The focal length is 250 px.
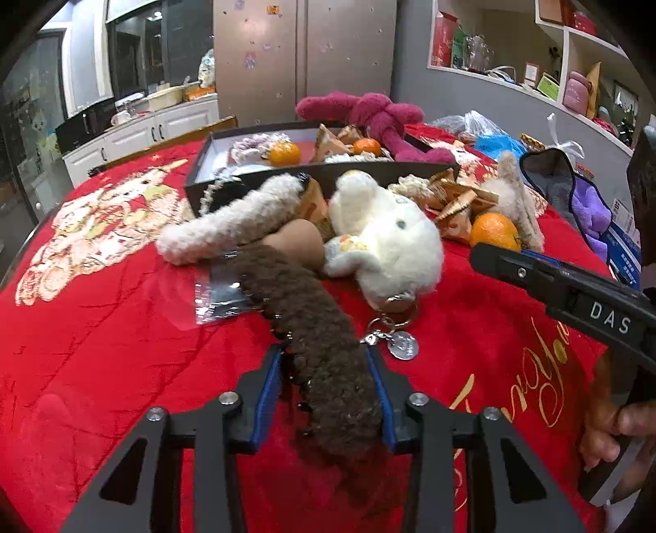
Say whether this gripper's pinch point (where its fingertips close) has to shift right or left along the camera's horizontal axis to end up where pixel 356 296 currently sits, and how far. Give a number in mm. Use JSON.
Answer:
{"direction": "right", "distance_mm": 22}

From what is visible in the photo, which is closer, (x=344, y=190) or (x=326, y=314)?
(x=326, y=314)

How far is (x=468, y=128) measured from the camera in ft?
1.628

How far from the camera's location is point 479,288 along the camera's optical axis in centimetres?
17.1

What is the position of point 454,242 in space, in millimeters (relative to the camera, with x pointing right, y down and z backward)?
(122, -38, -210)

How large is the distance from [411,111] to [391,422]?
347 millimetres

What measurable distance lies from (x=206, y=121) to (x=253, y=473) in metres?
1.784

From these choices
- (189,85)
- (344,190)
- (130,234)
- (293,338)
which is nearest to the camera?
(293,338)

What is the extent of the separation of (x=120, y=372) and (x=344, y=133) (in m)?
0.374

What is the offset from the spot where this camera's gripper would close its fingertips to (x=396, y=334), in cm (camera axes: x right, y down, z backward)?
(4.5, -0.4, -1.4)

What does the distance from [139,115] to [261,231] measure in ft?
6.350

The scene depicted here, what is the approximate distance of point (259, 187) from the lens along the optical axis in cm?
22.1

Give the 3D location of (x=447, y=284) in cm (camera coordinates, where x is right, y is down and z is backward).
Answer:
(9.4, 0.1, -17.3)

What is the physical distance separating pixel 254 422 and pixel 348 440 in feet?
0.110

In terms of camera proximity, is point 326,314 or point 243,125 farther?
point 243,125

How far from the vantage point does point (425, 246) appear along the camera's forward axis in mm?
124

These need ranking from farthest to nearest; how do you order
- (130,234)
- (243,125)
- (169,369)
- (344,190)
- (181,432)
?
(243,125) → (130,234) → (344,190) → (169,369) → (181,432)

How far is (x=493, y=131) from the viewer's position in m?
0.455

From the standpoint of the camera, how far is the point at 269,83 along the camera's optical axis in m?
0.917

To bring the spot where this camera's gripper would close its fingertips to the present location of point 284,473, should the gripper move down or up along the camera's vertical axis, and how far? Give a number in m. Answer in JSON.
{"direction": "down", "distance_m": 0.054}

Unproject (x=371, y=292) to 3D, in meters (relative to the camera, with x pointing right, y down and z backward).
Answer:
(0.027, 0.006, -0.139)

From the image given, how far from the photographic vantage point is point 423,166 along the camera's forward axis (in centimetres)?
24.6

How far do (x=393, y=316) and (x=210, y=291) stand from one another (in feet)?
0.406

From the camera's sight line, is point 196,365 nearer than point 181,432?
No

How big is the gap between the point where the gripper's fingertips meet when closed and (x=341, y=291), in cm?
4.8

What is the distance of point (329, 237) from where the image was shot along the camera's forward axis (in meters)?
0.178

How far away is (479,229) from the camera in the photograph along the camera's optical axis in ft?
0.443
